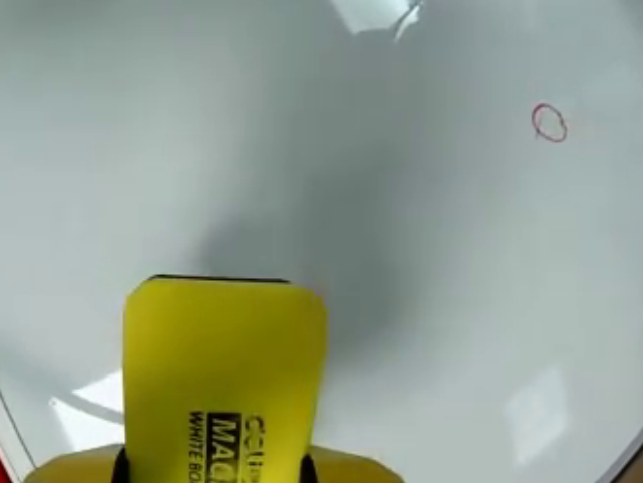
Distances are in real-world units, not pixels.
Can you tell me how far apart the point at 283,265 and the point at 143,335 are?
99 millimetres

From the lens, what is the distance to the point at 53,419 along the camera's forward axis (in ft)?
0.462

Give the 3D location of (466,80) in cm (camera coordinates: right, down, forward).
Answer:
(8.9, -9.2, 21.7)

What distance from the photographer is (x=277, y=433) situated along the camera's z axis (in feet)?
0.281

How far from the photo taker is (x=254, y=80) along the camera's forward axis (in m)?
0.183

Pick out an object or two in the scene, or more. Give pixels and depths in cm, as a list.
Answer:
- whiteboard [225,90]: 17.9 cm
- eraser [225,443]: 8.2 cm

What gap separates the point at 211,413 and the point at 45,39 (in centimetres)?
19.9

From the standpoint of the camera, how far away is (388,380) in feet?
0.603

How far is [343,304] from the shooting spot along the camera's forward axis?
0.181m

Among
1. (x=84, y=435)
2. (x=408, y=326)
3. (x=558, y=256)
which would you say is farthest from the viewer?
(x=558, y=256)

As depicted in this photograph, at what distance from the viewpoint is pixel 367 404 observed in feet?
0.591

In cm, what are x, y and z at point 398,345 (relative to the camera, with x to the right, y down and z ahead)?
(3.8, 4.7, 18.7)

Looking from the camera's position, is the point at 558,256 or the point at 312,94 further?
the point at 558,256

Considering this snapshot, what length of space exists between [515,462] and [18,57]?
35.8 centimetres

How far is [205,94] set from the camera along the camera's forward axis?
0.578ft

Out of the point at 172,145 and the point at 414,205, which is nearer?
the point at 172,145

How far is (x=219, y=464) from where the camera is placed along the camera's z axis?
81 mm
